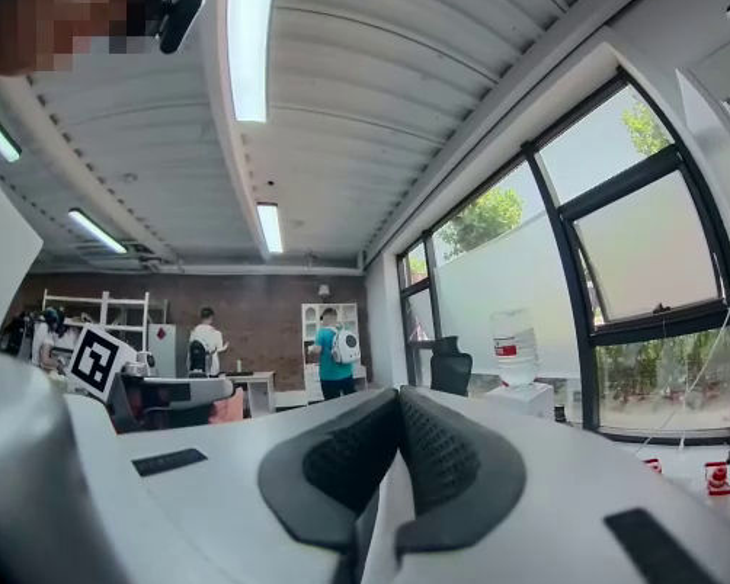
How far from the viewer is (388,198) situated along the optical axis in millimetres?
2723

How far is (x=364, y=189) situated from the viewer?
2.525 m

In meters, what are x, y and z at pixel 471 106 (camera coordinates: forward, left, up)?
(1.352, -0.863, 1.572)

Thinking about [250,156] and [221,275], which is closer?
[250,156]

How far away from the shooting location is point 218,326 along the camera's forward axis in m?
3.796

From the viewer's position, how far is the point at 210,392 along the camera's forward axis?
22.0 centimetres

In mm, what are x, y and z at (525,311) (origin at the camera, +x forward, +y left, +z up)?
(1074, -923, -129)

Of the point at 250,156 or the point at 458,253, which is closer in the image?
the point at 250,156

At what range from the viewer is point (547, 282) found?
134.2 centimetres

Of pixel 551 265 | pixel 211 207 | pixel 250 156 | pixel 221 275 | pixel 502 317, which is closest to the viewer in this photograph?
pixel 502 317

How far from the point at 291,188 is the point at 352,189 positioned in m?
0.729

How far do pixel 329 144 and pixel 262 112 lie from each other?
0.848m

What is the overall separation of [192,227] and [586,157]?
4662 mm

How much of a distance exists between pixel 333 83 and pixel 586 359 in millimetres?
2589

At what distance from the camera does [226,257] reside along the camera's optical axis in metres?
4.008

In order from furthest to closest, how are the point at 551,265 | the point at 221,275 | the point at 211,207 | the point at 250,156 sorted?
1. the point at 221,275
2. the point at 211,207
3. the point at 250,156
4. the point at 551,265

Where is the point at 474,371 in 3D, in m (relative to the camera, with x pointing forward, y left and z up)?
(2.185, -1.189, -0.899)

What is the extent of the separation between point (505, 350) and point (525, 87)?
1.824 metres

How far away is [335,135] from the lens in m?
1.718

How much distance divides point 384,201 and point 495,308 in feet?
6.332

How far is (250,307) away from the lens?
13.112 ft

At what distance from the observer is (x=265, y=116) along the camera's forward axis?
1.112 m

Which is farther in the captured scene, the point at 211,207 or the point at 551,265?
the point at 211,207
